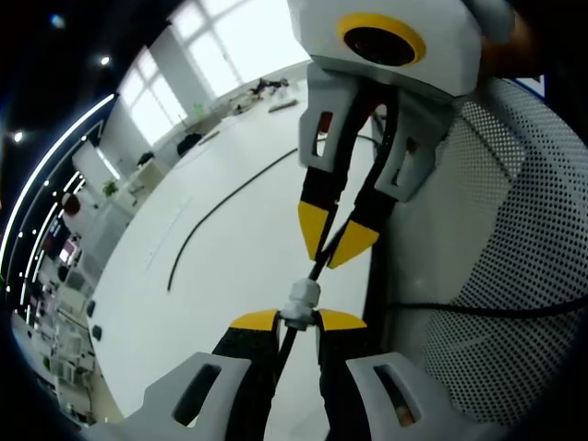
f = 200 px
**Question:** Camera distance of the spot at column 390, row 125? Round it. Write numbers in words.
**Answer:** Nine centimetres.

**Question:** Distance from the spot at column 390, row 125 to the spot at column 207, row 168? Round it. Write numbers in words.
**Answer:** Seventy-eight centimetres.

**Question:** Which one's further back, the spot at column 177, row 355 or the spot at column 294, row 150?
**Answer:** The spot at column 294, row 150.

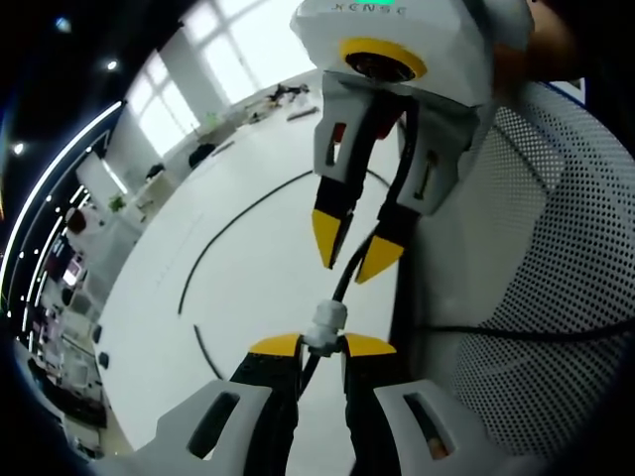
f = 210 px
**Question:** Camera distance of the spot at column 327, row 231? Round it. Write numbers in words.
**Answer:** Fourteen centimetres.

**Question:** Distance from the spot at column 190, row 93 to the spot at column 295, row 145? Round it. Write numbers in words.
**Answer:** Two hundred seventy-eight centimetres.

**Question:** Which one's further back, the spot at column 246, row 204 or the spot at column 295, row 145?
**Answer:** The spot at column 295, row 145.

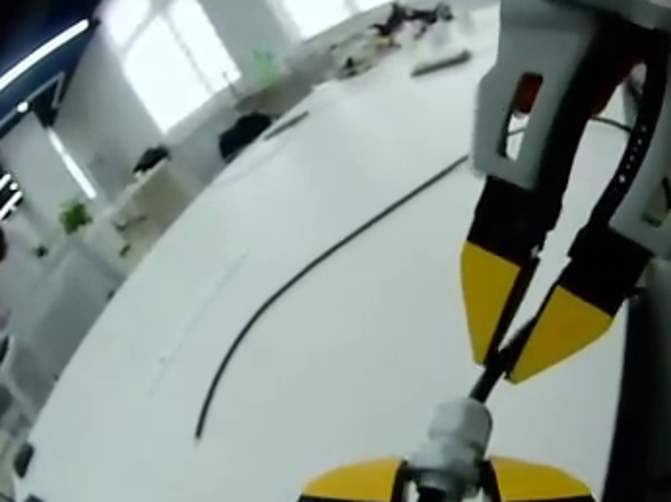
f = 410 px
**Question:** Camera distance of the spot at column 662, row 126? Round it. Write numbers in words.
**Answer:** Eight centimetres.

**Question:** Distance from the spot at column 512, row 84 to the spot at column 468, row 208? Round it. Write numbers in words.
**Answer:** Thirty-five centimetres.

**Question:** Which one's further back, the spot at column 214, row 82 or the spot at column 468, row 208?
**Answer:** The spot at column 214, row 82.

